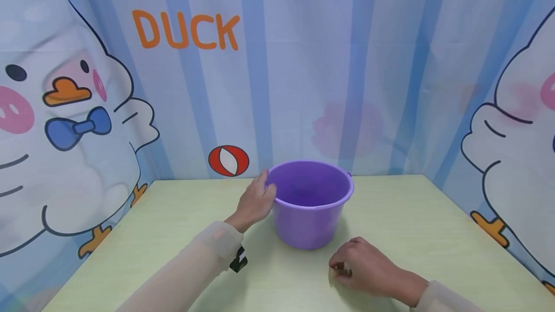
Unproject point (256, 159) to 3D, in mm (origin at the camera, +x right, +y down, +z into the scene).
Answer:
(-78, 11, 786)

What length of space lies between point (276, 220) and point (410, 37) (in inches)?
25.06

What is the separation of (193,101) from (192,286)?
55.0cm

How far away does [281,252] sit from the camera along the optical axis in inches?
21.32

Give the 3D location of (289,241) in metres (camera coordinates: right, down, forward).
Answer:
(0.027, 0.232, 0.550)

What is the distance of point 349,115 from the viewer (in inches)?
27.62

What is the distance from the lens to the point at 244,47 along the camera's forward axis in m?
0.60

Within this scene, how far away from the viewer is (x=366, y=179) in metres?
0.82

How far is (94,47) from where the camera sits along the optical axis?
22.28 inches

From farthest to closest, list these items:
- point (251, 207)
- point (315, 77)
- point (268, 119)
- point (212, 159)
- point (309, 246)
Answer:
point (212, 159)
point (268, 119)
point (315, 77)
point (309, 246)
point (251, 207)

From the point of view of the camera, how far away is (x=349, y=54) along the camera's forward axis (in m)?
0.61

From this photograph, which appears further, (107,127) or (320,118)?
(320,118)

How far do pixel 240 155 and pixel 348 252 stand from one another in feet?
1.61

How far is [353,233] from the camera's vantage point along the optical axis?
1.933 feet

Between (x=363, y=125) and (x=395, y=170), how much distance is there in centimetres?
25.7

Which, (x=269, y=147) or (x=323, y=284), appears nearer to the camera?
(x=323, y=284)

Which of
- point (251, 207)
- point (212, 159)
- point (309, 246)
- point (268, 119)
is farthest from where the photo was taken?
point (212, 159)

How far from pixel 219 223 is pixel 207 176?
0.45 metres

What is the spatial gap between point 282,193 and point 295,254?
183mm

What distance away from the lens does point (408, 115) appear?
707mm

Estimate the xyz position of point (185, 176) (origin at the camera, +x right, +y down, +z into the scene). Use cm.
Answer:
(-34.0, 8.3, 81.8)

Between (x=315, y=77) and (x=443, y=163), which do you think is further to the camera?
(x=443, y=163)

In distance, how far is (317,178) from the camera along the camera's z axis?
0.59 meters
